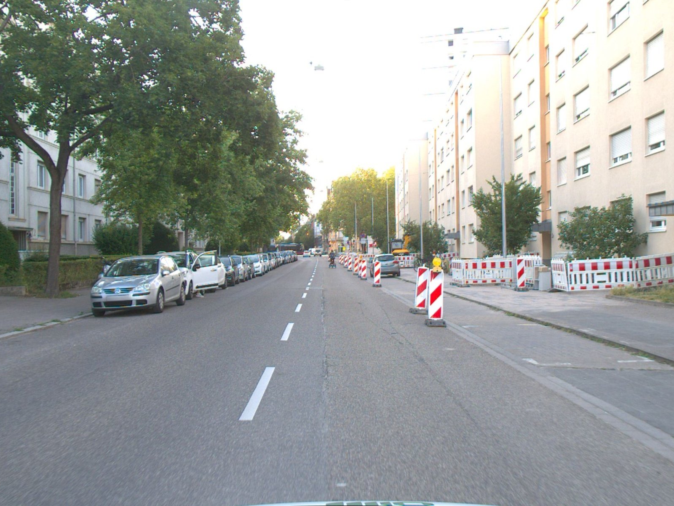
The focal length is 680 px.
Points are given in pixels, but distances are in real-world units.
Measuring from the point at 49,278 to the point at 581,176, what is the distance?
25.1 m

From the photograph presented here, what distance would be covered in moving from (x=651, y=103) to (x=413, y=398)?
72.1 ft

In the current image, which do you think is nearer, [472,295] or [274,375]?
[274,375]

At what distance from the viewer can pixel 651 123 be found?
84.2 ft

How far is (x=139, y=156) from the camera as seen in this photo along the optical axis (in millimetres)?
33820

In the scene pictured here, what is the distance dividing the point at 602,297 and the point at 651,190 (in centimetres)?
690

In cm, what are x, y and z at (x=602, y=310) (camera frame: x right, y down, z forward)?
(647, 135, 1656)

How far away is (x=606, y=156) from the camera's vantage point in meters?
30.1

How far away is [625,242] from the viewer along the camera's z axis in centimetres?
2559

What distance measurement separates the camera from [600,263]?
74.6ft

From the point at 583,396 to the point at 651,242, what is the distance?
20.4 metres

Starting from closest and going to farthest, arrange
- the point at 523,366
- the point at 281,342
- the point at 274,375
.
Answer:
1. the point at 274,375
2. the point at 523,366
3. the point at 281,342

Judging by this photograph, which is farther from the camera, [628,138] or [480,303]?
[628,138]

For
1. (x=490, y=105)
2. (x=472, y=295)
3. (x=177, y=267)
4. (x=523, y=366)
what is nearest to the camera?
(x=523, y=366)

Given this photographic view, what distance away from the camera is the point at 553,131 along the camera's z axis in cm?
3823

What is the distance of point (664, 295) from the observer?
59.3 ft

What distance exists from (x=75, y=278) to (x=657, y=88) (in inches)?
960

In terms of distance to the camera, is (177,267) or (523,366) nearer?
(523,366)

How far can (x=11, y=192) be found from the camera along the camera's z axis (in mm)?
39522

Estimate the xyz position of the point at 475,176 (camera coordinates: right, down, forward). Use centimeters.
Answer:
(1013, -531, 4955)

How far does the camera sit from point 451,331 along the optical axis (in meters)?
13.8

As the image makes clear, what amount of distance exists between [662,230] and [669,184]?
5.52 ft

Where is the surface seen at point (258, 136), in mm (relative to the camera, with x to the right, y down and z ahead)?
(-2736, -3879, 23841)
